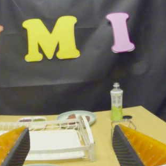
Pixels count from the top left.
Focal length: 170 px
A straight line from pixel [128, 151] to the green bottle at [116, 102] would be 72.6 centimetres long.
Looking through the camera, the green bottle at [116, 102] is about 81.8 centimetres away.
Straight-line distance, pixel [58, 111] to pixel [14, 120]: 30.9 centimetres.
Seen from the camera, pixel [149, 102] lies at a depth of 115.6 centimetres.
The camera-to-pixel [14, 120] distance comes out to 88.8 centimetres.
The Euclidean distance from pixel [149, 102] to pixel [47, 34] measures 89.7 centimetres.
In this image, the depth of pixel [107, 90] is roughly 111.6 centimetres.
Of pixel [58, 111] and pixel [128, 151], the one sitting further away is pixel [58, 111].
